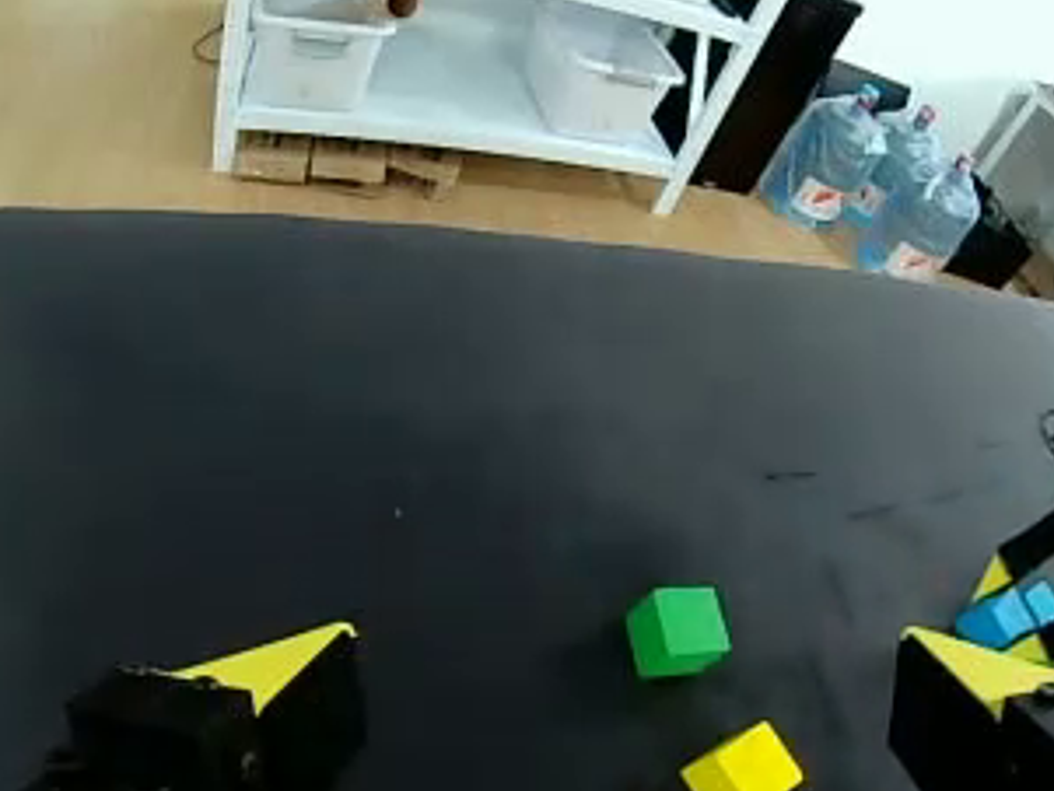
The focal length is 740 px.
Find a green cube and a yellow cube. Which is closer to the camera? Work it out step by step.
Green cube: at (674, 624), depth ≈ 28.6 cm
Yellow cube: at (744, 775), depth ≈ 24.9 cm
Depths: 24.9 < 28.6
Closer to the camera: yellow cube
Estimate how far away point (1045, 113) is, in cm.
250.5
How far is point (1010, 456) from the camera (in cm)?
52.2
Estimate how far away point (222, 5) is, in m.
1.817
